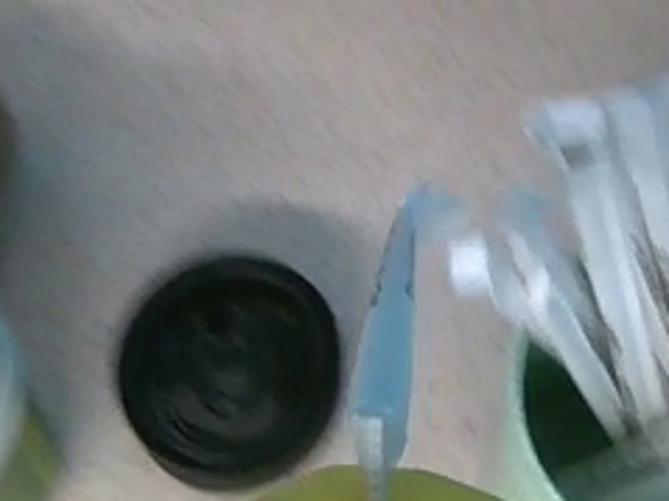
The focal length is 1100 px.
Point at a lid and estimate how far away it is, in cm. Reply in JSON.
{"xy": [230, 351], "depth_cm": 44.6}
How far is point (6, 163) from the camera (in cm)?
48.1
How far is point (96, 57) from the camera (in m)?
0.580
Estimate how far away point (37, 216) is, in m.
0.529
